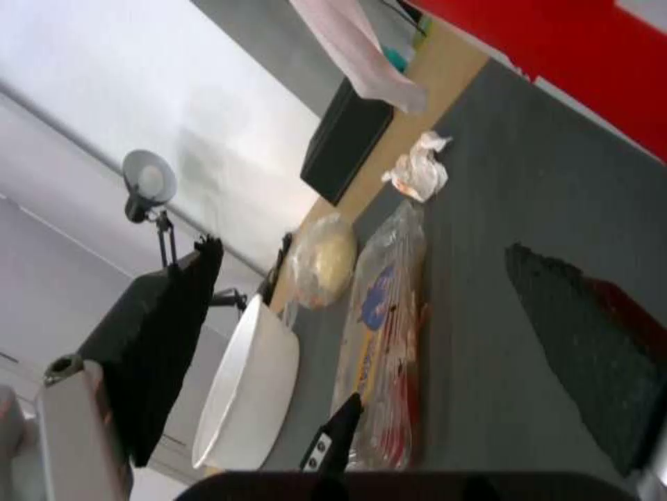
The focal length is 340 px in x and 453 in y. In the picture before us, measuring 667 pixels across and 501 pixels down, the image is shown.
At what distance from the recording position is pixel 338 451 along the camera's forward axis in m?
0.24

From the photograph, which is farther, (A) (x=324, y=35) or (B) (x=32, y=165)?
(B) (x=32, y=165)

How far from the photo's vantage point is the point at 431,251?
1.150ft

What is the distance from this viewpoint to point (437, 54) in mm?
559

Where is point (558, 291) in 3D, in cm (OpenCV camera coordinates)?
(6.3, 0.9, 9.4)

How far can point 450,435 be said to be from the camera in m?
0.24

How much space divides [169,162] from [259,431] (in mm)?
739

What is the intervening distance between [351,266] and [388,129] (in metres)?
0.25

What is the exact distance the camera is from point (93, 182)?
3.546 ft

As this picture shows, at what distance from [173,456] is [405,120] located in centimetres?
110.3

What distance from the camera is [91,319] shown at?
117.2 centimetres

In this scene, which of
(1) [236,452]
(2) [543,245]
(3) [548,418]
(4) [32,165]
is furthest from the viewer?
(4) [32,165]

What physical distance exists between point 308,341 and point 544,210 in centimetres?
40.9

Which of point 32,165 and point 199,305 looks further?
point 32,165

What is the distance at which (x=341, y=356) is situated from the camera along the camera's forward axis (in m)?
0.40

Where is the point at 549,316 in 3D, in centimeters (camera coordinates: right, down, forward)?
(6.3, 1.5, 9.8)

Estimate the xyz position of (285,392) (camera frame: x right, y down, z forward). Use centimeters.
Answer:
(-7.8, 17.3, 54.3)

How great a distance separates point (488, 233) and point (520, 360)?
0.310ft

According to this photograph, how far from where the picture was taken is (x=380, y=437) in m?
0.28

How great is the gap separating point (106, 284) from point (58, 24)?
697 mm

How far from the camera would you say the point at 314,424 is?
444 mm

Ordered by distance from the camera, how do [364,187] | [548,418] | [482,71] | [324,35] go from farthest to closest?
[364,187] > [482,71] > [548,418] > [324,35]
